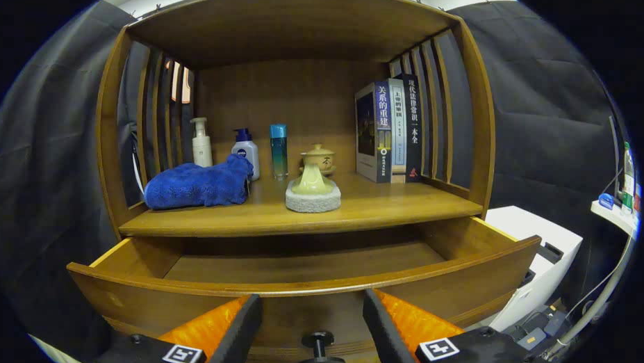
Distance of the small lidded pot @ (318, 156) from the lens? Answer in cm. 51.5
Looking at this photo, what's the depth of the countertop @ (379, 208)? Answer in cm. 29.7
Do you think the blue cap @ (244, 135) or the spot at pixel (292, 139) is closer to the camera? blue cap @ (244, 135)
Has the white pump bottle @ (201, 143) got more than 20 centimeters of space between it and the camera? Yes
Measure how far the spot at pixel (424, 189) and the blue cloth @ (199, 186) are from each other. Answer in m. 0.387
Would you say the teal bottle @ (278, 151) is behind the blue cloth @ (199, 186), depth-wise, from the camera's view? Yes
